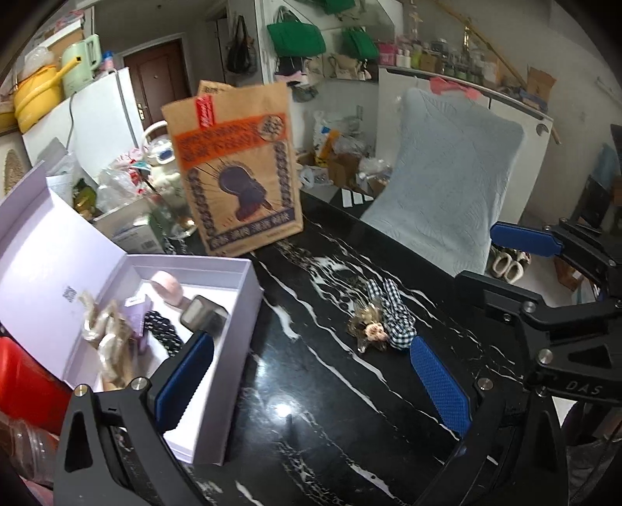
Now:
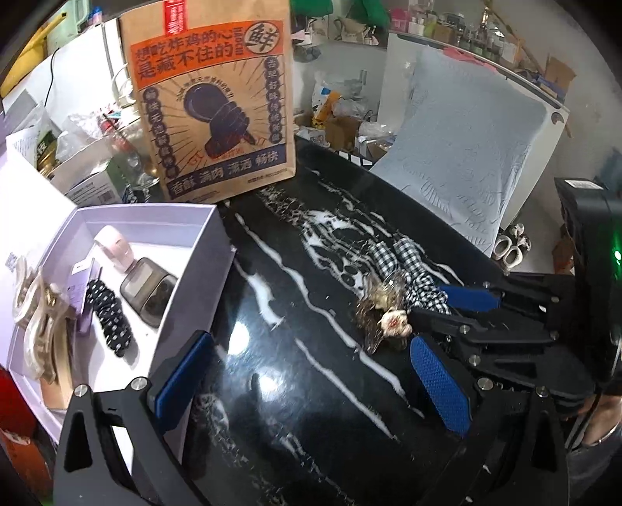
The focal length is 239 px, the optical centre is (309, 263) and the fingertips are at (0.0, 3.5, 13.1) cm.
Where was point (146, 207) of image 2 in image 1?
[192, 258]
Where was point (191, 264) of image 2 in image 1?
[237, 302]
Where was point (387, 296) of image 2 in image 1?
[370, 314]
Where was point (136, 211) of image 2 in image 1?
[182, 260]
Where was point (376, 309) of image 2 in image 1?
[364, 324]
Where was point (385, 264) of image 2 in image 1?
[372, 294]
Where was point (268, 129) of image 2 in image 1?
[280, 197]
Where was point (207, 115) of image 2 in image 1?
[236, 190]
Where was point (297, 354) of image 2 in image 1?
[310, 357]
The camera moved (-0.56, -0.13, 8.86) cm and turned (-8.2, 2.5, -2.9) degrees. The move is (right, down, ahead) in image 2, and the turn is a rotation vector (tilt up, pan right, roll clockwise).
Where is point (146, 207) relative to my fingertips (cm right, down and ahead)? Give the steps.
Same point in image 1: (192, 258)
Lens distortion: too large to triangulate
Estimated depth ≈ 17.6 cm
Right of the camera ≈ -14.8 cm
Down from the camera ≈ -5.1 cm
From the fingertips = (right, down, depth) - fingertips = (-14.8, -5.1, 17.6) - (0.0, 3.5, 13.1) = (-14.8, -8.6, 4.5) cm
Between the fingers? no
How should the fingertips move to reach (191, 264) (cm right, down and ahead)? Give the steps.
Same point in image 1: (237, 302)
Lens distortion: too large to triangulate
Estimated depth ≈ 14.1 cm
Right of the camera ≈ -7.7 cm
Down from the camera ≈ 0.0 cm
From the fingertips = (right, down, depth) - fingertips = (-7.7, 0.0, 14.1) - (0.0, 3.5, 13.1) = (-7.7, -3.5, 1.0) cm
Between the fingers? no
